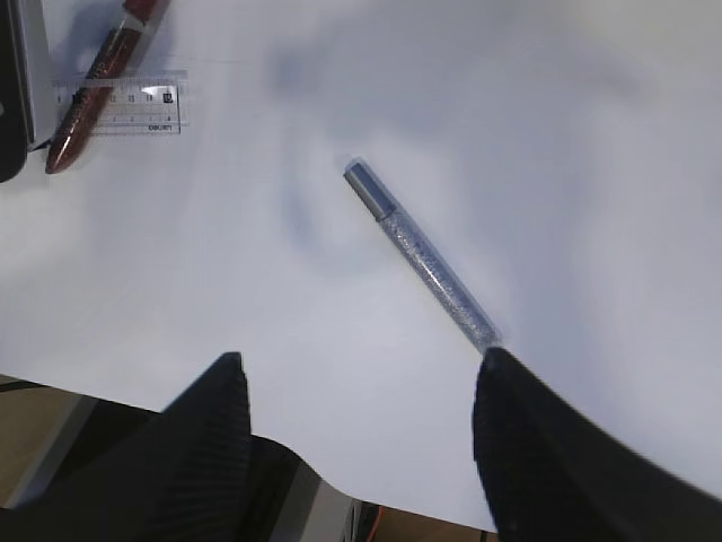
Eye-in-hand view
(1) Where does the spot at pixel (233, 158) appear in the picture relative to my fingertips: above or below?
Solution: above
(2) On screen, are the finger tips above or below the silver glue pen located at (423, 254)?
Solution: below
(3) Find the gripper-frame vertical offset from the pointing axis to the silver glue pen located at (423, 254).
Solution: down by 53 mm
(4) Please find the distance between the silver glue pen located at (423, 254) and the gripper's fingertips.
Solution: roughly 184 mm
